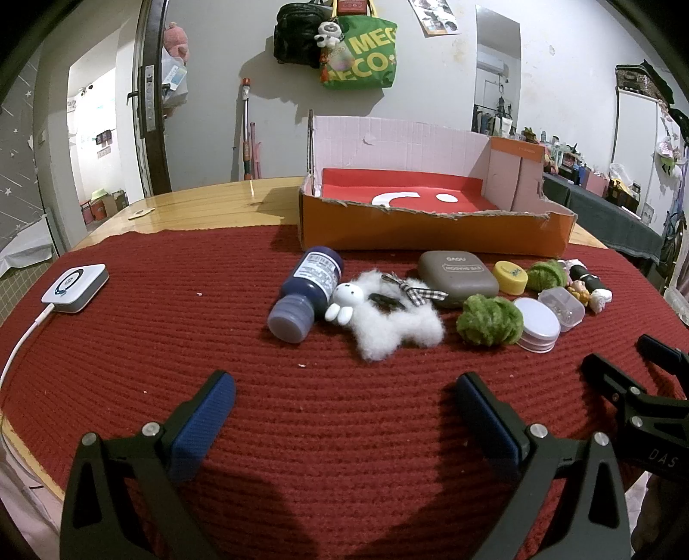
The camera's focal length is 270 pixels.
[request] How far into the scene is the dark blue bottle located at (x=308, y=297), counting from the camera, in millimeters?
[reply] 130 mm.
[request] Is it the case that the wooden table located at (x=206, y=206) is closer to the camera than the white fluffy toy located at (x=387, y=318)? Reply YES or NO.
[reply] NO.
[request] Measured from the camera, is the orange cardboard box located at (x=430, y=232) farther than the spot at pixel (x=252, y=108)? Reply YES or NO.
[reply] NO.
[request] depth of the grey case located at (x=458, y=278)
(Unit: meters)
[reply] 0.146 m.
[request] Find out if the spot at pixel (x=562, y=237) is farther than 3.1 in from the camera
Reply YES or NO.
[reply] YES.
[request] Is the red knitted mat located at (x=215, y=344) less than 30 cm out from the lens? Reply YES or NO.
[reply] YES.
